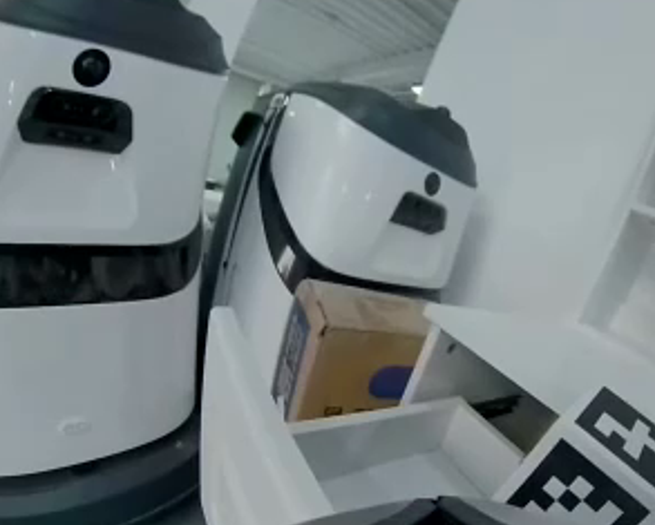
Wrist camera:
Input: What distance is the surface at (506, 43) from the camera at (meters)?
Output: Around 1.073 m.
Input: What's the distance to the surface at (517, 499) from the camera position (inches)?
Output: Its depth is about 4.4 in.
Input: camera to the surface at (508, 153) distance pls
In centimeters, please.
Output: The camera is 98.5 cm from the surface at (508, 153).
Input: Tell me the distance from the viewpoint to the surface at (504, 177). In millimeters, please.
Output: Depth: 983 mm.
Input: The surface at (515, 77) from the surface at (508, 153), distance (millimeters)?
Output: 304 mm
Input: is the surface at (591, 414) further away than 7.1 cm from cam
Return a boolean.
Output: true
